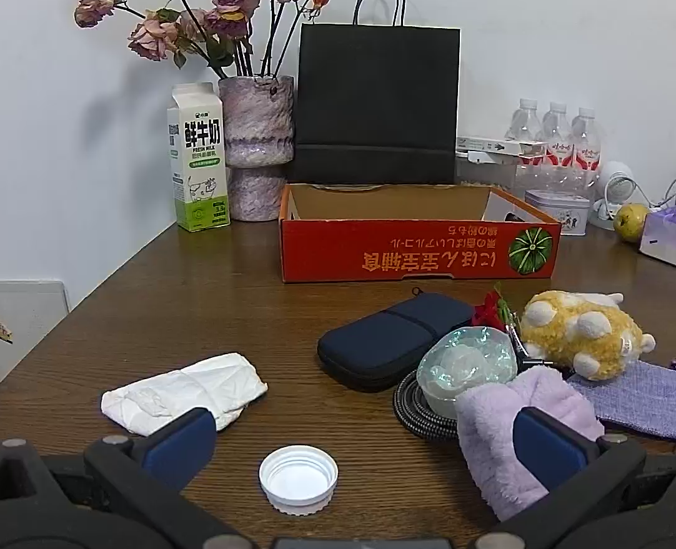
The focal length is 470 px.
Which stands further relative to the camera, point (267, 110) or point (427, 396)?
point (267, 110)

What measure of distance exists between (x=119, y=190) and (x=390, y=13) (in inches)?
24.66

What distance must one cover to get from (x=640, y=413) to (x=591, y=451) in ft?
0.804

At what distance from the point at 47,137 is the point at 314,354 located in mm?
842

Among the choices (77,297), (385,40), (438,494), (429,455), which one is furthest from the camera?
(77,297)

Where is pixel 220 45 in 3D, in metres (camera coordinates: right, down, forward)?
(-0.190, -0.363, 0.663)

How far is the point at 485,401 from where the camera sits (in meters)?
0.209

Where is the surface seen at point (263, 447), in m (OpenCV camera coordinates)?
(-0.047, 0.106, 0.271)

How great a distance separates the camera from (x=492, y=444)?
0.627 ft

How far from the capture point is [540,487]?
0.565ft

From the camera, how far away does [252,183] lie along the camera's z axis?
0.752 metres

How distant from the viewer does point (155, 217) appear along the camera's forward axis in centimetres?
89.3

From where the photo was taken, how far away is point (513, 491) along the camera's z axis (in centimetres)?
17.5

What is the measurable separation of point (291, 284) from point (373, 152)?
313 mm

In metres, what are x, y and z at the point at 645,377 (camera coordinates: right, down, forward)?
(0.245, 0.080, 0.308)

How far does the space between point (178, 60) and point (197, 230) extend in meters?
0.272

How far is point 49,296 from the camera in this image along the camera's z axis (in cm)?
95.4

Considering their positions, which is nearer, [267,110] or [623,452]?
[623,452]

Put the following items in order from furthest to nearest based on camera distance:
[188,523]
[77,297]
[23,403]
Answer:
[77,297] → [23,403] → [188,523]

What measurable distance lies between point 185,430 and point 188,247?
57.0 centimetres

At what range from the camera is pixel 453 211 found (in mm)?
734

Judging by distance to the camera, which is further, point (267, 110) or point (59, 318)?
point (59, 318)

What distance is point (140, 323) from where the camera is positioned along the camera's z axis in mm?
429
